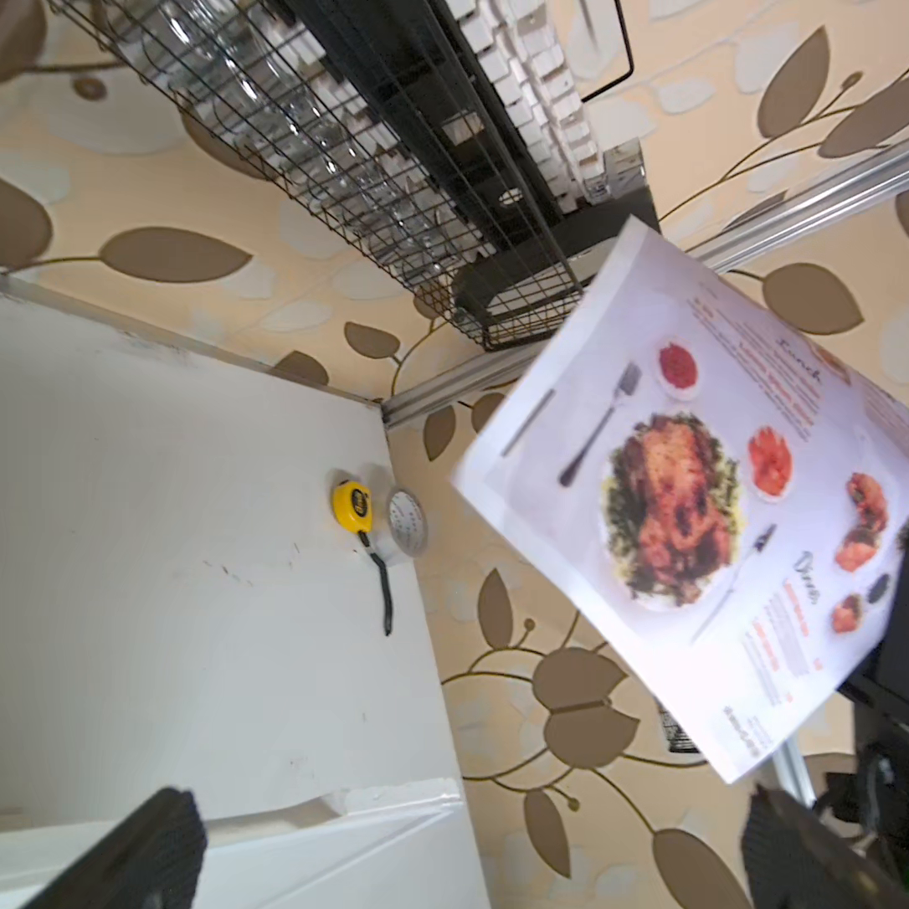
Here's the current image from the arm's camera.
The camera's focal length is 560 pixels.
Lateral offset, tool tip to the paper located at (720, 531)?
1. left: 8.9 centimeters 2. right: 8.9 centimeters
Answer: 2.
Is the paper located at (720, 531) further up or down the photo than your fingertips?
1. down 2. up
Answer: 2.
